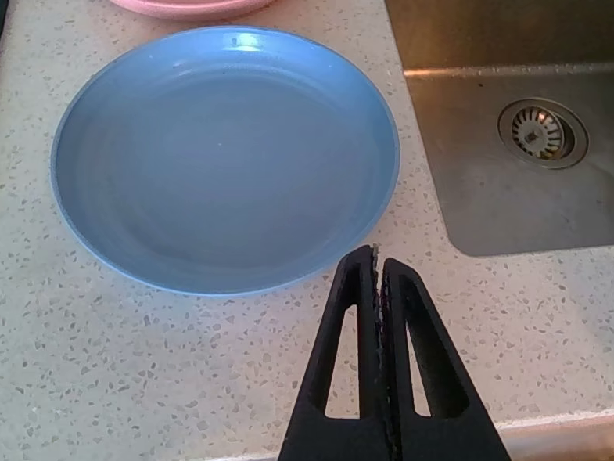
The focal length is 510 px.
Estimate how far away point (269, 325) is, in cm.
26.4
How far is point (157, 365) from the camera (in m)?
0.25
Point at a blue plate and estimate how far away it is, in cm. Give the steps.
Position in the image: (225, 156)
Endpoints: (50, 162), (399, 162)
Size in the image = 399 - 50 = 349 px
Real size ≈ 19.1 cm
Distance from the camera = focal length · real size / size in the image = 510 · 19.1 / 349 = 27.9 cm
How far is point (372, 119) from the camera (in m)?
0.31
